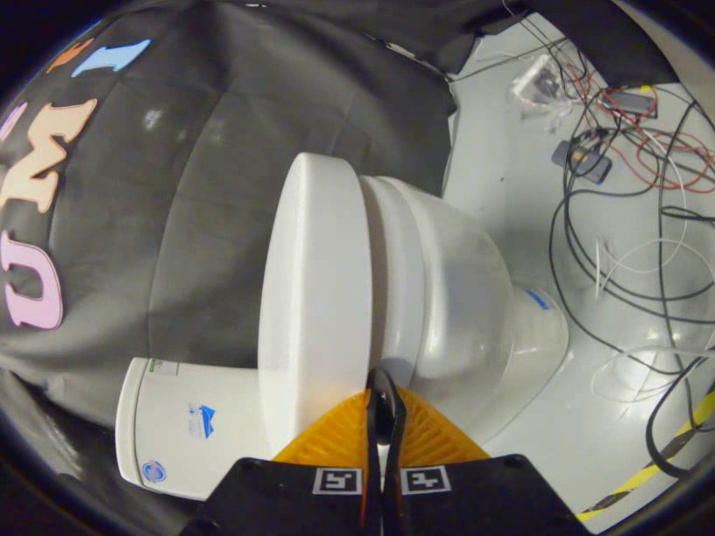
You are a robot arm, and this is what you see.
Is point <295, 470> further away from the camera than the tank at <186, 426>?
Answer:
no
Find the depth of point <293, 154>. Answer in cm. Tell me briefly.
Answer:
From where the picture was taken, point <293, 154> is about 67.3 cm away.
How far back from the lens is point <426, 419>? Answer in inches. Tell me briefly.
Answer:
The depth of point <426, 419> is 3.9 in.
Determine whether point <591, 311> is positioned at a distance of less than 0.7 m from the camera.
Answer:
yes
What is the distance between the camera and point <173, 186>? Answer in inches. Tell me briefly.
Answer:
Point <173, 186> has a depth from the camera of 22.5 in.
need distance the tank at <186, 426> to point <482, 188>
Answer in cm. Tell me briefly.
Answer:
The 3D distance between the tank at <186, 426> and point <482, 188> comes to 85.7 cm.
